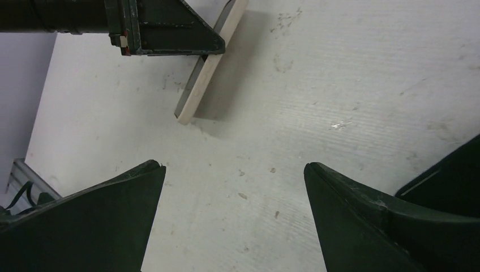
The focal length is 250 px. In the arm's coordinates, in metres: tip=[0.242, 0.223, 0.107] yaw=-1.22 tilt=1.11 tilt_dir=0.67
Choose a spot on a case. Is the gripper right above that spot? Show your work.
Case: pixel (206, 79)
Spot straight below the gripper: (294, 167)
Offset right in the image ≈ -0.066 m
Offset up in the image ≈ 0.086 m
Image right, in the arm's axes = (cos(yaw), sin(yaw)) = (cos(-1.22), sin(-1.22)) = (0.344, -0.939)
Image up, in the arm's axes = (-sin(yaw), cos(yaw)) = (0.939, 0.344)
Move = offset right × image right + offset up × image up = -0.066 × (0.344, -0.939) + 0.086 × (0.939, 0.344) = (0.058, 0.092) m
Goal = tip + move = (0.242, 0.223) + (0.058, 0.092) = (0.300, 0.315) m
Distance to move = √(0.058² + 0.092²) = 0.109 m
Lined up (within 0.02 m)? 0.109 ≥ 0.02, so no
